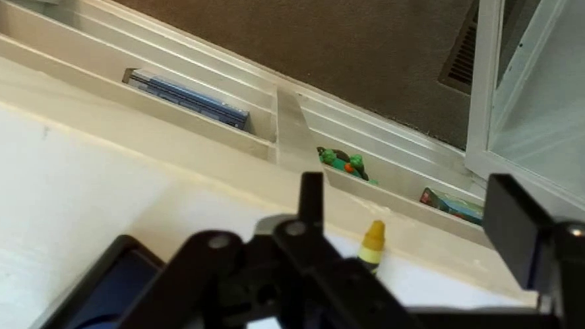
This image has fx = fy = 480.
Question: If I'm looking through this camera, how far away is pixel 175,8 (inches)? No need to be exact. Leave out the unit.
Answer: 46

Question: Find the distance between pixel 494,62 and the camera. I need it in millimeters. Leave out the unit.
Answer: 1100

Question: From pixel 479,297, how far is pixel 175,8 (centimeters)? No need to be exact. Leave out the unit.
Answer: 113

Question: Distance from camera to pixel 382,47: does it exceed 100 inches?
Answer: Nope

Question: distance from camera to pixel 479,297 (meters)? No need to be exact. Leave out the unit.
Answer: 0.19

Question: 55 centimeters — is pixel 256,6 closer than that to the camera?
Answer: Nope

